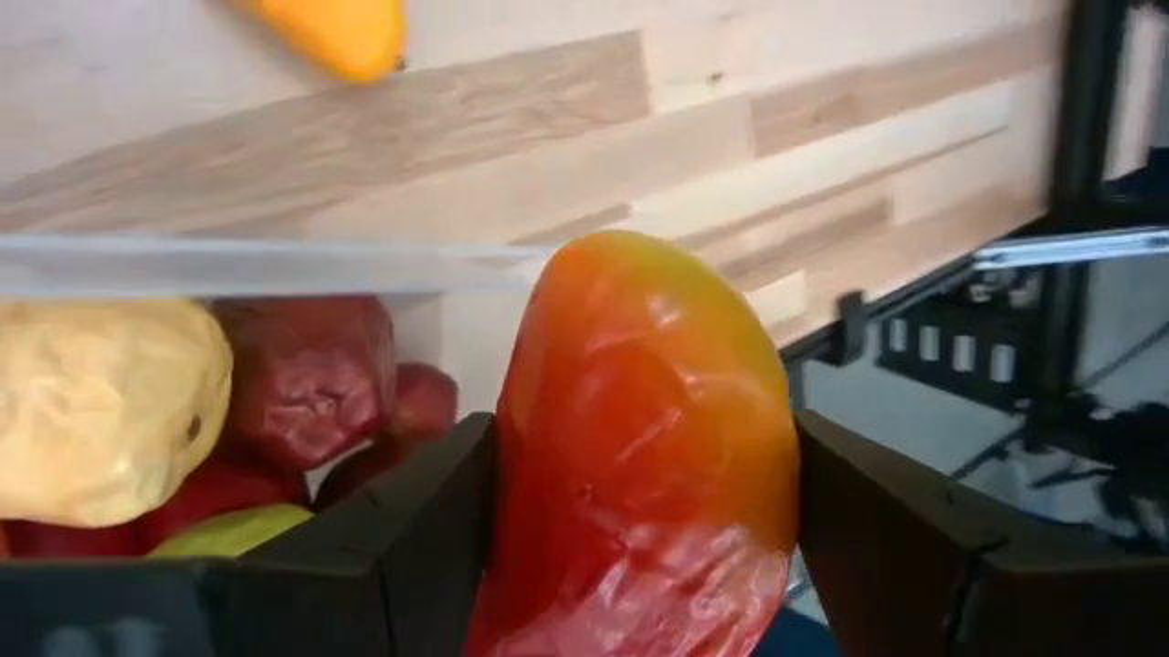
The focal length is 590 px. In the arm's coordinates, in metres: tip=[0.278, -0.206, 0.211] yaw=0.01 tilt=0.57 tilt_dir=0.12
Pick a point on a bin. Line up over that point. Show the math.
Bin: pixel (276, 267)
Going straight down, the gripper lands at: (643, 438)
Error right in the image: about -0.039 m
Error up in the image: about 0.002 m
Image right, in the arm's axes = (cos(yaw), sin(yaw)) = (cos(0.01), sin(0.01)) = (1.000, 0.010)
Image up, in the arm's axes = (-sin(yaw), cos(yaw)) = (-0.010, 1.000)
Move = error right * image right + error up * image up = -0.039 * (1.000, 0.010) + 0.002 * (-0.010, 1.000) = (-0.039, 0.002) m
New position = tip + move = (0.278, -0.206) + (-0.039, 0.002) = (0.239, -0.204) m
Length of the move = sqrt((-0.039)^2 + 0.002^2) = 0.039 m
Lined up before moving (within 0.02 m)? 0.039 >= 0.02, so no
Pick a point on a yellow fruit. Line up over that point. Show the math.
Yellow fruit: pixel (101, 406)
Going straight down, the gripper lands at: (643, 438)
Error right in the image: about -0.092 m
Error up in the image: about -0.009 m (measured in the arm's xy plane; from this camera angle, the point appears above the landing spot)
Image right, in the arm's axes = (cos(yaw), sin(yaw)) = (cos(0.01), sin(0.01)) = (1.000, 0.010)
Image up, in the arm's axes = (-sin(yaw), cos(yaw)) = (-0.010, 1.000)
Move = error right * image right + error up * image up = -0.092 * (1.000, 0.010) + (-0.009) * (-0.010, 1.000) = (-0.092, -0.010) m
New position = tip + move = (0.278, -0.206) + (-0.092, -0.010) = (0.186, -0.216) m
Length of the move = sqrt((-0.092)^2 + (-0.010)^2) = 0.093 m
Lined up before moving (within 0.02 m)? 0.093 >= 0.02, so no
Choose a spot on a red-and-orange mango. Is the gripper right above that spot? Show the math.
Red-and-orange mango: pixel (640, 448)
Going straight down, the gripper lands at: (643, 438)
Error right in the image: about -0.012 m
Error up in the image: about 0.008 m
Image right, in the arm's axes = (cos(yaw), sin(yaw)) = (cos(0.01), sin(0.01)) = (1.000, 0.010)
Image up, in the arm's axes = (-sin(yaw), cos(yaw)) = (-0.010, 1.000)
Move = error right * image right + error up * image up = -0.012 * (1.000, 0.010) + 0.008 * (-0.010, 1.000) = (-0.012, 0.008) m
New position = tip + move = (0.278, -0.206) + (-0.012, 0.008) = (0.266, -0.198) m
Length of the move = sqrt((-0.012)^2 + 0.008^2) = 0.014 m
Lined up (within 0.02 m)? 0.014 < 0.02, so yes
